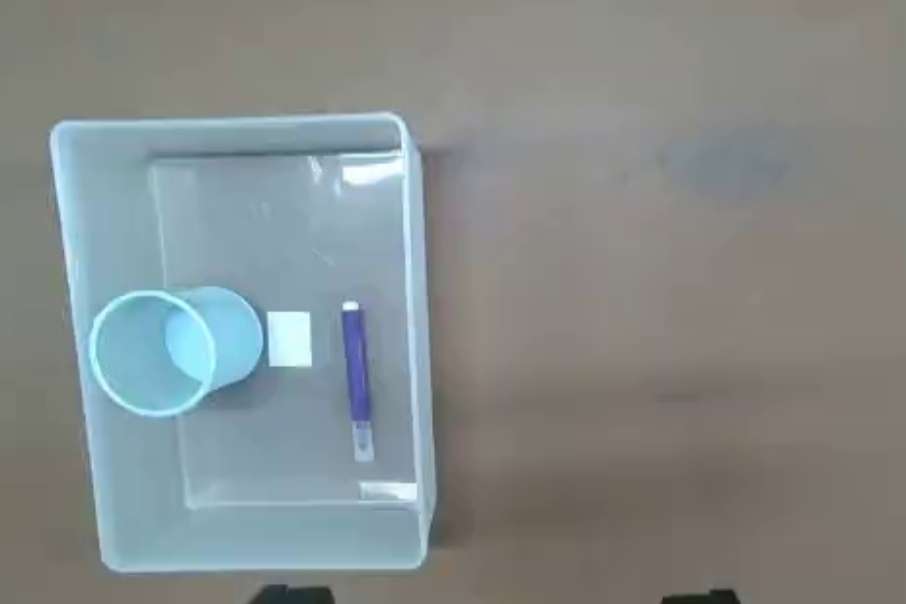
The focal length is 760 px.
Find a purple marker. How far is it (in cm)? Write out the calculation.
Position in the image: (353, 314)
Opposite edges: (351, 300), (364, 459)
Span in the image = √((364 - 351)² + (459 - 300)²) = 160 px
True span ≈ 13.5 cm
Depth = focal length · true span / span in the image = 760 · 13.5 / 160 = 64.1 cm
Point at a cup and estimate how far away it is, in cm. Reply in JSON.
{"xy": [162, 347], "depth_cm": 61.5}
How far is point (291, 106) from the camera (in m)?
0.593
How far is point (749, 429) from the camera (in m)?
0.634
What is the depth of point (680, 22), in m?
0.580
